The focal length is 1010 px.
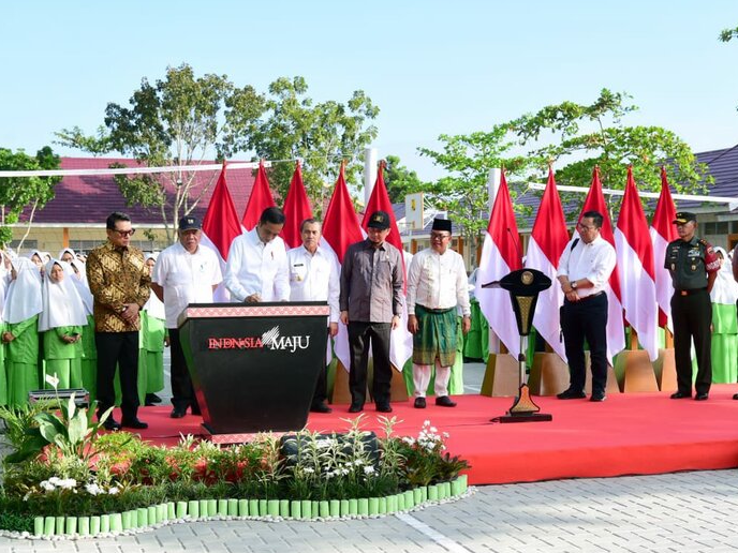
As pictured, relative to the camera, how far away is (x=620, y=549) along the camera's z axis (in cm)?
512

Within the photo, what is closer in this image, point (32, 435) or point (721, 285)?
point (32, 435)

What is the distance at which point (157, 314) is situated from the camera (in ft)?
37.2

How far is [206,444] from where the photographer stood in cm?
645

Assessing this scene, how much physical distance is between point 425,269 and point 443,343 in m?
0.72

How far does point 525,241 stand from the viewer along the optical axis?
37719 mm

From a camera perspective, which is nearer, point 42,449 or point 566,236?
point 42,449

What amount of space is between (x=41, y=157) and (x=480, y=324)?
20.5m

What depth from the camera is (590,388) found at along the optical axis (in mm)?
10665

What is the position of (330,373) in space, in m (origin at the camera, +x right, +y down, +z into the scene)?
(-0.38, 0.97, 10.15)

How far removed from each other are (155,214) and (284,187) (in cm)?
531

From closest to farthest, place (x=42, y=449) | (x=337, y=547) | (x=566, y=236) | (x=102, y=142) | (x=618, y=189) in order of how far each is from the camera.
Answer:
(x=337, y=547) → (x=42, y=449) → (x=566, y=236) → (x=618, y=189) → (x=102, y=142)

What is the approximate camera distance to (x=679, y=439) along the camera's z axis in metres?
7.36

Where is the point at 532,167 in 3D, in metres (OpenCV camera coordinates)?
(4.29, -2.86, 26.49)

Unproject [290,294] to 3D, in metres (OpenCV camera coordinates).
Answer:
(-0.73, 0.16, 9.40)

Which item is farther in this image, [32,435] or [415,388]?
[415,388]

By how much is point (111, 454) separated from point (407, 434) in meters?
2.44

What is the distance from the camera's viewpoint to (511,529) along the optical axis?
5577 millimetres

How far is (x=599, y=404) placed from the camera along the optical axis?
9.60 metres

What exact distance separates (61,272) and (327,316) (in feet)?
12.7

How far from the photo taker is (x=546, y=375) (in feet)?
34.8

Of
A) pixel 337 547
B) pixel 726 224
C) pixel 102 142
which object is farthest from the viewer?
pixel 102 142

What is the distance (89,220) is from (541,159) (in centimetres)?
1689
